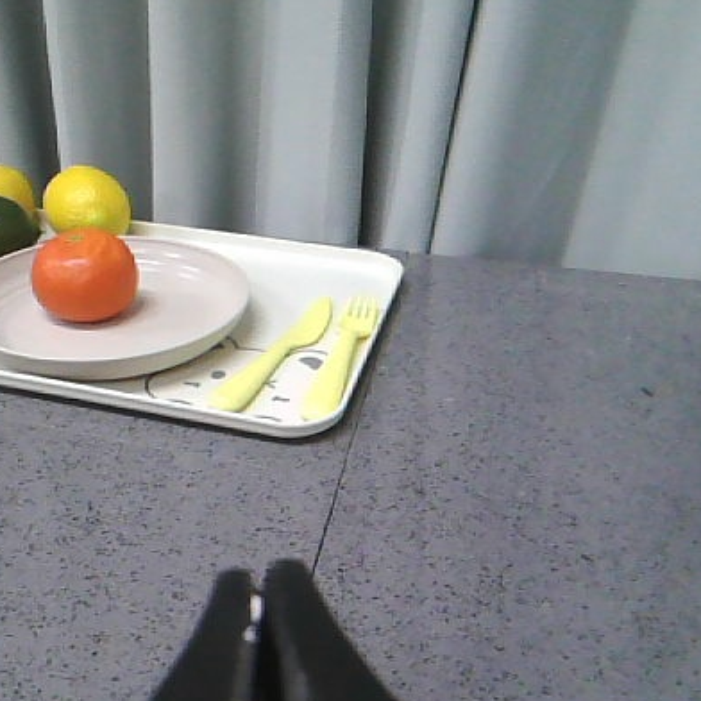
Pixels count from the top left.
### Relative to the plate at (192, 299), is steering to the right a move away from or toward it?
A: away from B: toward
A

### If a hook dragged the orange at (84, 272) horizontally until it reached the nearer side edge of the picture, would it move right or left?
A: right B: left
B

